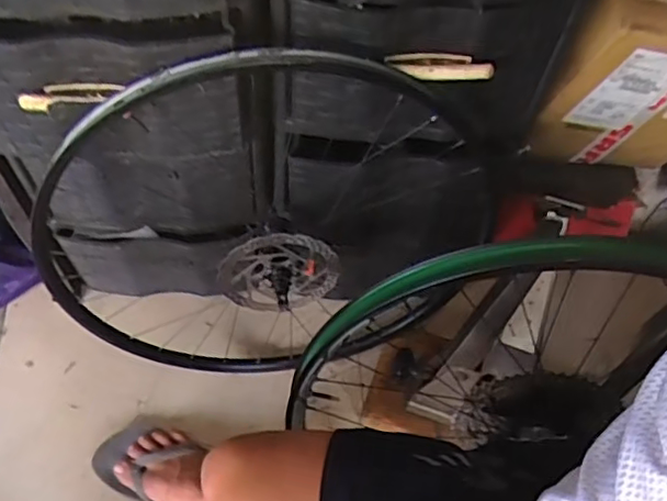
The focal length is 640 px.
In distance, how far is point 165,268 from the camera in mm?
1026

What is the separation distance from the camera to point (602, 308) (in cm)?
109.9

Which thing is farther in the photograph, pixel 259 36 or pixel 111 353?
pixel 111 353

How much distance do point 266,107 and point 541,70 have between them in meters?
0.334

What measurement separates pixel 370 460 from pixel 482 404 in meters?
0.286

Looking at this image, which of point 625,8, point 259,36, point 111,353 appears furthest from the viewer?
point 111,353

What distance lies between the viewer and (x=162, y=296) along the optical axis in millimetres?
1080

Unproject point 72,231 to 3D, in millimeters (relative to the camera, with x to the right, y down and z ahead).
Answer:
(-386, -28, 944)

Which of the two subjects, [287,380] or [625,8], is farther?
[287,380]

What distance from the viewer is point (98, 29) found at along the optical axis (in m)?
0.625

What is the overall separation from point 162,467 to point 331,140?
53.4cm

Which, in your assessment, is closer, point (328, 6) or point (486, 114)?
point (328, 6)

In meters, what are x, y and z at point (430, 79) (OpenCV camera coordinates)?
(0.106, -0.186, 0.694)

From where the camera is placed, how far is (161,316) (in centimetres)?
108.0

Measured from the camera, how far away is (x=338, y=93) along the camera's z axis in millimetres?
741

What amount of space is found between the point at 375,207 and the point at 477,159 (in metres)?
0.152

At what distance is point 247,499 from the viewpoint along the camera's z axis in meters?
0.491

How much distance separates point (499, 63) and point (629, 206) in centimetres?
50.6

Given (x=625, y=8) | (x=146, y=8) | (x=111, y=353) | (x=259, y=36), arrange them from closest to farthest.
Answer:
1. (x=146, y=8)
2. (x=259, y=36)
3. (x=625, y=8)
4. (x=111, y=353)

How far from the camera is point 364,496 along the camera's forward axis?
0.479 metres

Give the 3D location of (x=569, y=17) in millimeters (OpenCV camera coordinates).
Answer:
(260, -257, 701)

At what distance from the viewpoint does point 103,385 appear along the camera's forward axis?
3.377ft

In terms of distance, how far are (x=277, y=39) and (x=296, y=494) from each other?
18.39 inches
